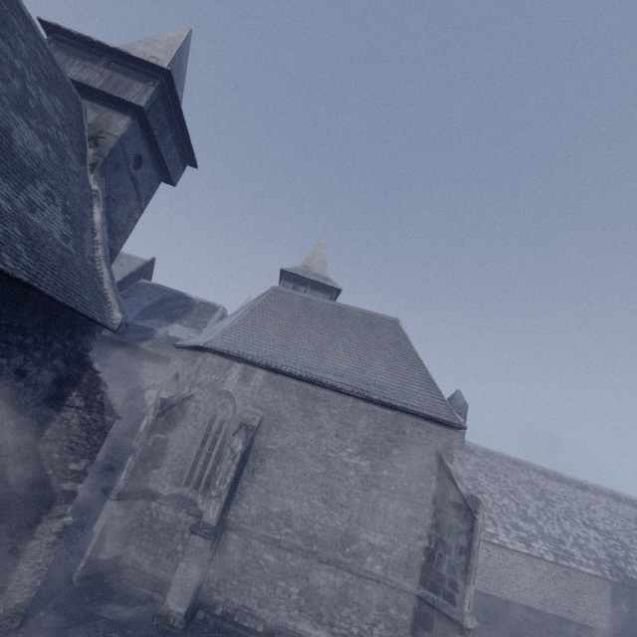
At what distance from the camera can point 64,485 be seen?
778cm

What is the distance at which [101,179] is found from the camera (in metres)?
10.0

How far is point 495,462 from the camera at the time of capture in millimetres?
27641

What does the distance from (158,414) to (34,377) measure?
14.2ft

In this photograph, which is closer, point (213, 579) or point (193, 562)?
point (193, 562)

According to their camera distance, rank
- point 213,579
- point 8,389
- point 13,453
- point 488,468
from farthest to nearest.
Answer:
point 488,468 > point 213,579 > point 13,453 > point 8,389

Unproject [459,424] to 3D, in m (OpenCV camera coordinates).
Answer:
(4.92, 3.70, 11.12)

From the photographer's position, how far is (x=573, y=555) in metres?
21.5

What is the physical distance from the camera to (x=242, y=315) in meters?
14.8

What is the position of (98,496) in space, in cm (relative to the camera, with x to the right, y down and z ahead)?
(-844, 680, 1220)

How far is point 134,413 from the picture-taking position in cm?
1322

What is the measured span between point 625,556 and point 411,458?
25294 mm

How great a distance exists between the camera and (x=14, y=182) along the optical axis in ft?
20.6

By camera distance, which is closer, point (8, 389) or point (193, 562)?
point (8, 389)

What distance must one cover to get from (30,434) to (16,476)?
913 millimetres

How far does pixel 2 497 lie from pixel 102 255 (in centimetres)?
618

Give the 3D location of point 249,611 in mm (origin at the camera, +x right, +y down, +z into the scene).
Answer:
(-2092, 8865, 9633)

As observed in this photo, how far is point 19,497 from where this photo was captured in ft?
23.9

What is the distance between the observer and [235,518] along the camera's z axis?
34.8 feet

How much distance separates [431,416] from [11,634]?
39.7ft

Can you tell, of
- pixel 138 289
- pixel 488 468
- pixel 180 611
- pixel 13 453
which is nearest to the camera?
pixel 13 453

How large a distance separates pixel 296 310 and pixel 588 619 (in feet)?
88.4

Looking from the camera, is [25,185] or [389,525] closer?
[25,185]
